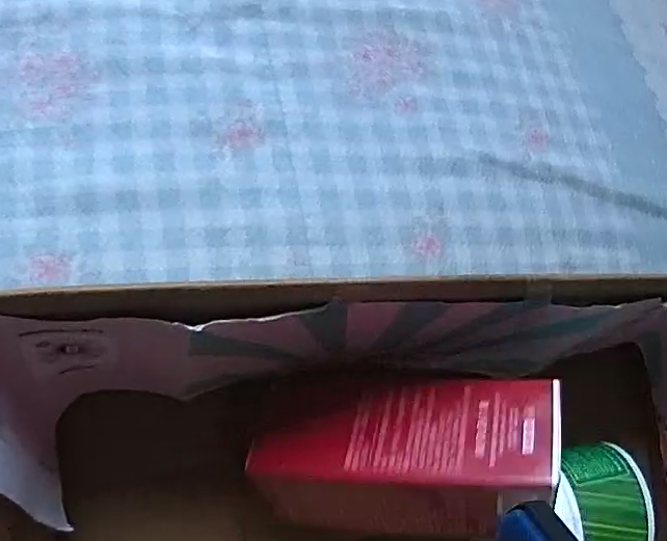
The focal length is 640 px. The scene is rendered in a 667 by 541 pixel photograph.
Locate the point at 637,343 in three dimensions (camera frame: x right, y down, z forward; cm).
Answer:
(16.0, 3.4, 30.7)

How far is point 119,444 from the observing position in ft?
0.740

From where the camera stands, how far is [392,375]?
229 mm

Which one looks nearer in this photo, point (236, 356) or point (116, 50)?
point (236, 356)

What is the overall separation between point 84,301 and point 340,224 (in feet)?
0.486

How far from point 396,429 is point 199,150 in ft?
0.485

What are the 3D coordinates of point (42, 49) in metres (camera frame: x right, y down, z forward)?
(-0.135, -0.109, 0.271)

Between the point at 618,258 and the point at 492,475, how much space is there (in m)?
0.180

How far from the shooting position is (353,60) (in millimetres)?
314

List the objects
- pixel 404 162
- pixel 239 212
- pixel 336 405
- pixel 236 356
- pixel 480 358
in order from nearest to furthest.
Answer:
pixel 236 356
pixel 336 405
pixel 480 358
pixel 239 212
pixel 404 162

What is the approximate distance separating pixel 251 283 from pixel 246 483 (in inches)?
4.22

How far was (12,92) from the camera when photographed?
0.260 metres

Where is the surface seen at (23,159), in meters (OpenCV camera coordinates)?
(-0.133, -0.051, 0.253)

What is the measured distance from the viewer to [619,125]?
1.174 feet

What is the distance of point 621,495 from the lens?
0.214 meters

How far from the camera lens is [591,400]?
29.3 centimetres

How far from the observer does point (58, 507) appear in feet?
0.640

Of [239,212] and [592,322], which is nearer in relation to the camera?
[592,322]

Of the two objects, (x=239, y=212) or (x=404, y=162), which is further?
(x=404, y=162)

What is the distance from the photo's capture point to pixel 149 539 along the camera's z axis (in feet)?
0.719

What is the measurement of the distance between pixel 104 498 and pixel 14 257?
0.106 m

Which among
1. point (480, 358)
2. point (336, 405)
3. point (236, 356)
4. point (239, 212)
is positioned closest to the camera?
point (236, 356)

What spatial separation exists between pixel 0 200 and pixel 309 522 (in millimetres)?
184
